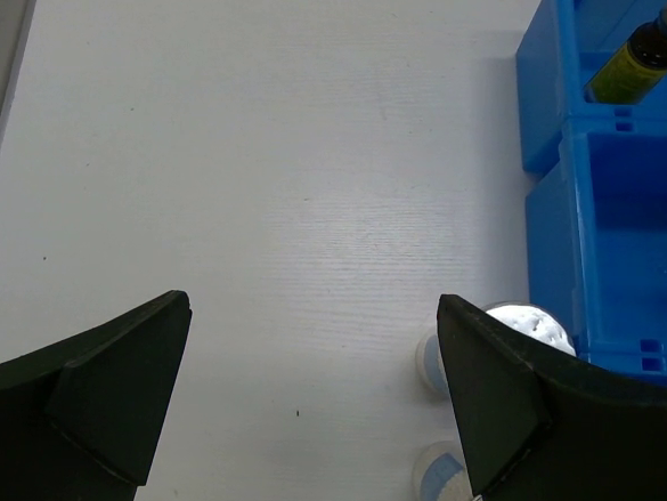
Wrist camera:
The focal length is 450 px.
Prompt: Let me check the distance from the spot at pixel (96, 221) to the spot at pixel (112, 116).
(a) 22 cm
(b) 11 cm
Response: (b)

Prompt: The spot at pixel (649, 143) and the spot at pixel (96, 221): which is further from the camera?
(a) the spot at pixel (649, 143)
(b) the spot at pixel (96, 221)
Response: (b)

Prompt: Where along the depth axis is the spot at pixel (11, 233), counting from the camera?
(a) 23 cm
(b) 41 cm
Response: (b)

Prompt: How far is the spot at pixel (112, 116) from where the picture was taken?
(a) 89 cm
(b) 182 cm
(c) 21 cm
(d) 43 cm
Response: (d)

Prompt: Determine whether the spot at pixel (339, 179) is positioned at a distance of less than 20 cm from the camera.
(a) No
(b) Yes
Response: (a)

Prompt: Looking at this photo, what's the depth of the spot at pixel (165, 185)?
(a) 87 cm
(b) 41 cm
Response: (b)

